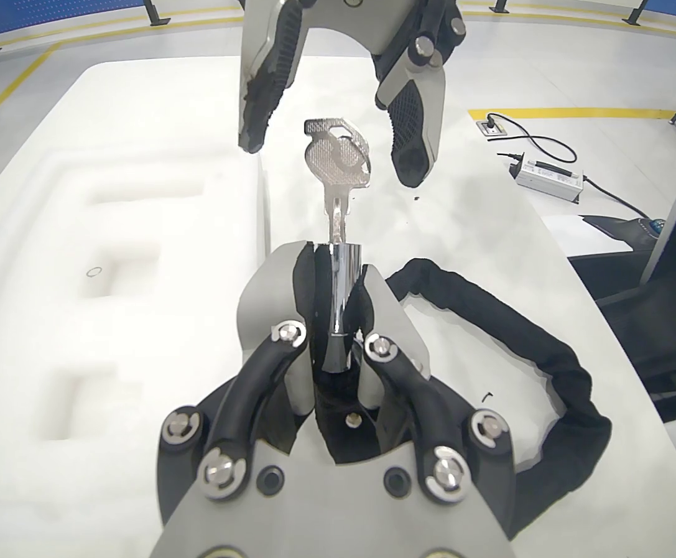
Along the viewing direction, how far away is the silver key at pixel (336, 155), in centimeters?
11.3 cm
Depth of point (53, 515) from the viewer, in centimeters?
12.7 cm
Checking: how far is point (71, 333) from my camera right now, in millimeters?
183 mm
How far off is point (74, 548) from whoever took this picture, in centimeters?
12.1 cm
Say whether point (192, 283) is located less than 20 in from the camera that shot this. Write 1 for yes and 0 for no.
1
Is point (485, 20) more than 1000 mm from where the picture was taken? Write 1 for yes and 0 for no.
1
